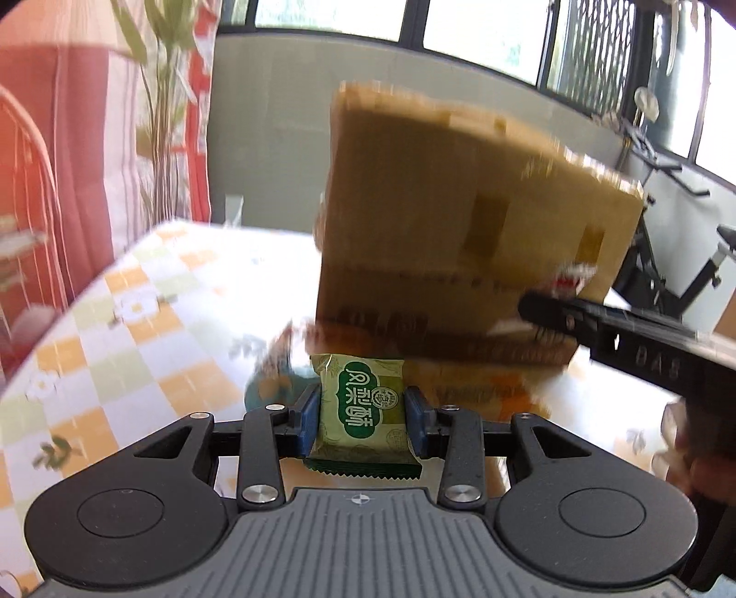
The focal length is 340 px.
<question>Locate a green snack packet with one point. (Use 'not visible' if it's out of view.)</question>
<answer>x=364, y=410</answer>
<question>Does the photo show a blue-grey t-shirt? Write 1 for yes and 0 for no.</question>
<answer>0</answer>
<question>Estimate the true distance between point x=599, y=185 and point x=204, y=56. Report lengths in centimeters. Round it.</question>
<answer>Approximately 76cm.</answer>
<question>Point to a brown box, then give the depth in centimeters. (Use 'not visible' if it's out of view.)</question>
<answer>x=469, y=239, 25cm</answer>
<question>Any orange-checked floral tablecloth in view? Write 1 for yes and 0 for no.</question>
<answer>1</answer>
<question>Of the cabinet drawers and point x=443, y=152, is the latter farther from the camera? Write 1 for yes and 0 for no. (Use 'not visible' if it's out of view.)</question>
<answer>not visible</answer>
